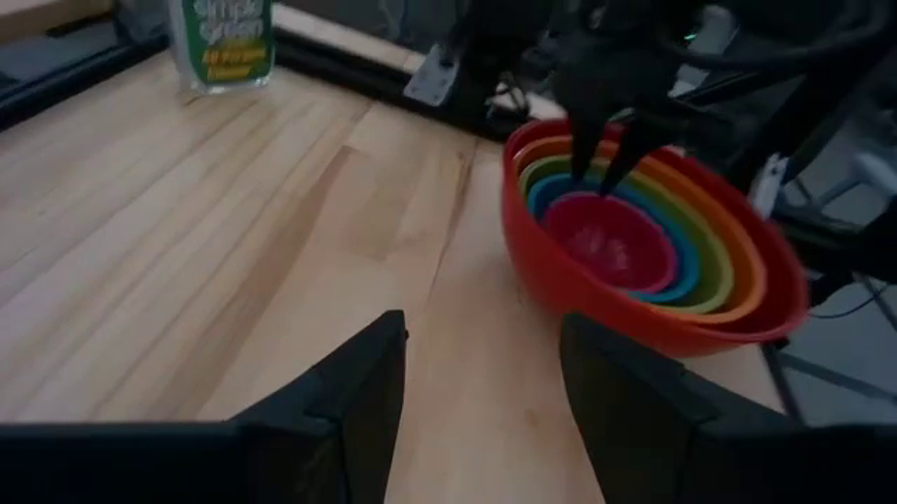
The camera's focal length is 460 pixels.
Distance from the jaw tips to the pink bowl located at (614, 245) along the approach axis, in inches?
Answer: ~12.3 inches
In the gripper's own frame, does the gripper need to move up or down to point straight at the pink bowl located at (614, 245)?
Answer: down
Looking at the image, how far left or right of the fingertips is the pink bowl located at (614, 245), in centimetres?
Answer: right 14.2 centimetres
